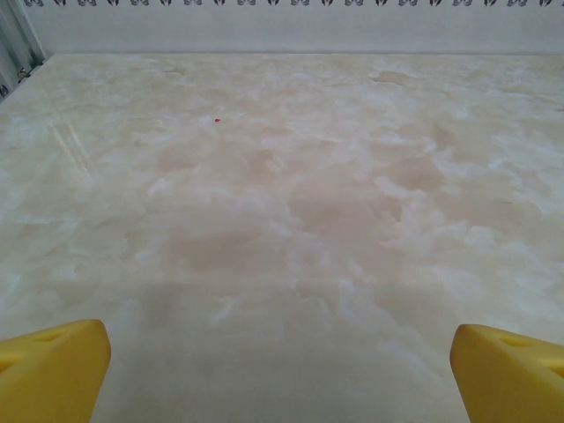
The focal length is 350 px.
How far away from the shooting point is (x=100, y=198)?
0.23m

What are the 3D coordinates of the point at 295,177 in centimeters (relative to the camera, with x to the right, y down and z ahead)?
(1.3, -2.5, 24.1)

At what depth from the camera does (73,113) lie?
30.1 cm

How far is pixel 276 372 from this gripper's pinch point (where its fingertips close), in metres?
0.07

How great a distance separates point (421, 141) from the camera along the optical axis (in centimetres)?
26.8

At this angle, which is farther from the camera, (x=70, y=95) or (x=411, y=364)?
(x=70, y=95)

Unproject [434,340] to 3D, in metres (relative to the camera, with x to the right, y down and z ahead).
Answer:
(0.074, 0.059, 0.161)

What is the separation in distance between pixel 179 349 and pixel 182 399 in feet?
0.07

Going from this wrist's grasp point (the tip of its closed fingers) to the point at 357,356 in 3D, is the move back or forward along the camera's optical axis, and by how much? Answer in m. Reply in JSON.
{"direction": "forward", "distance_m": 0.063}

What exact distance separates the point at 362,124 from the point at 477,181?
9.7 centimetres

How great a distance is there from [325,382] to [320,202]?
0.11 m

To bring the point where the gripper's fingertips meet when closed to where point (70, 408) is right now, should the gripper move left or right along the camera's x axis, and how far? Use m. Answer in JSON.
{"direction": "left", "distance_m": 0.048}

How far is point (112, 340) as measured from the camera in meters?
0.16

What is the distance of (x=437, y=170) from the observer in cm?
24.5

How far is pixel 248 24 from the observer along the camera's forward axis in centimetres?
40.0

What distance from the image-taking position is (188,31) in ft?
1.33

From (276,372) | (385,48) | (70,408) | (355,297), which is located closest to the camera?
(70,408)

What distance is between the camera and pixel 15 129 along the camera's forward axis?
284 millimetres

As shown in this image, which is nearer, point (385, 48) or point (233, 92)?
point (233, 92)

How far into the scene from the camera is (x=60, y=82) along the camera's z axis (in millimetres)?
340

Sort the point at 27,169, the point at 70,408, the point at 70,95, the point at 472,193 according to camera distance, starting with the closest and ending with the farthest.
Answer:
the point at 70,408, the point at 472,193, the point at 27,169, the point at 70,95

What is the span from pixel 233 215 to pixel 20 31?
0.39 metres

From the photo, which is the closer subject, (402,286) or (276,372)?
(276,372)

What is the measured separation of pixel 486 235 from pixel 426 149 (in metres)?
0.09

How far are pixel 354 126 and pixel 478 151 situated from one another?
0.310ft

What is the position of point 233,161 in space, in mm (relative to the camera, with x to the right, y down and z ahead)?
(-31, -38, 253)

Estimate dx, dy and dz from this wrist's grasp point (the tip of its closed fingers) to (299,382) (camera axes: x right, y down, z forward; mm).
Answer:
(9, 38, 56)
